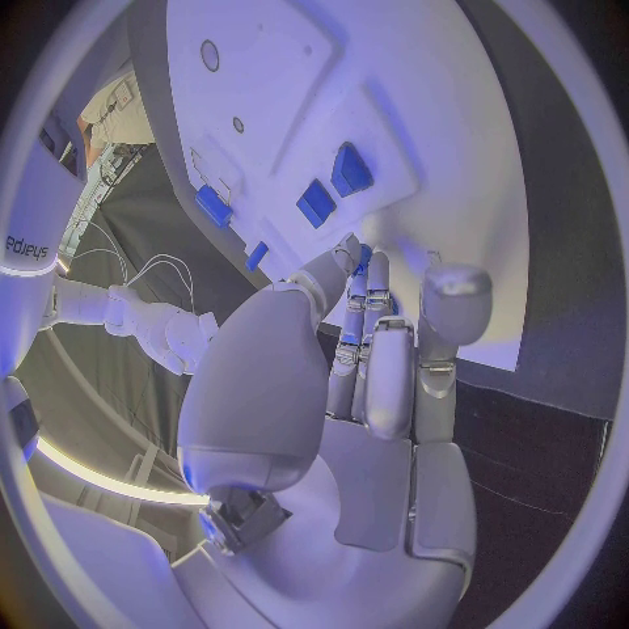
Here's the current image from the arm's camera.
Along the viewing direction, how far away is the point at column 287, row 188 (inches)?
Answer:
5.6
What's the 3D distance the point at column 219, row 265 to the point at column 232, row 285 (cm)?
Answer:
13.4
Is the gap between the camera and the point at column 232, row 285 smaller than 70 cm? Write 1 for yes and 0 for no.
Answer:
0
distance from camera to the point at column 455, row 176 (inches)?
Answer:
2.4
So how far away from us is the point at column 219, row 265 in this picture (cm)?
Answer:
101.8
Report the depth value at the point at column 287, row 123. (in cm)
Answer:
8.8
